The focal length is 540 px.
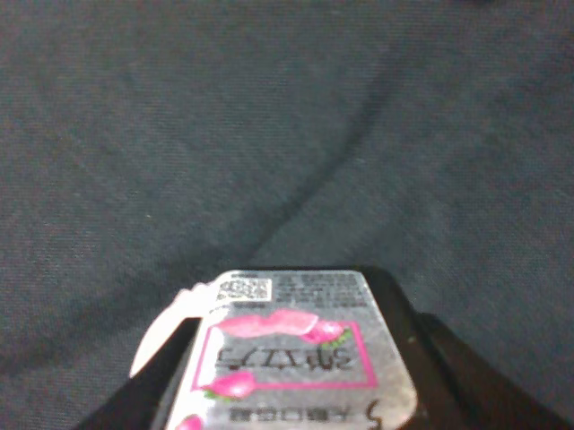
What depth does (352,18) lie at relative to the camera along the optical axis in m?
0.286

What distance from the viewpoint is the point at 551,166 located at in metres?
0.297

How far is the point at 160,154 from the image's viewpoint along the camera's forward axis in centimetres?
29.7

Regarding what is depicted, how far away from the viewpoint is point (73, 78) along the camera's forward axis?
291mm

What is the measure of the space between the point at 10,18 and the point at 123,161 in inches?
3.64

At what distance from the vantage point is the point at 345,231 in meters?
0.302

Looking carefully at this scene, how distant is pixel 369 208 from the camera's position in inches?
11.83

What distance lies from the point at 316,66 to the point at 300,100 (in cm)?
1.9

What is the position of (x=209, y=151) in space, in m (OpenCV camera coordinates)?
(-0.043, -0.035, 0.297)

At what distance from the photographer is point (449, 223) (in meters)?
0.302

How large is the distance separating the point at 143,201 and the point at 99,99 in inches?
2.30

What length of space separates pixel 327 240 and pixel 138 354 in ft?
0.414

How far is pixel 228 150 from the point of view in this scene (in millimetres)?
296

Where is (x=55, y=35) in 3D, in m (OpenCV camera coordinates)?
(-0.122, -0.094, 0.288)

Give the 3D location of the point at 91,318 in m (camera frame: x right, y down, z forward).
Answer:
(-0.112, 0.058, 0.311)

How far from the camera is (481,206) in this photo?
0.985 ft

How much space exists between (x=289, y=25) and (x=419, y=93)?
0.077 m

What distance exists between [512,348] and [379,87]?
0.165 meters
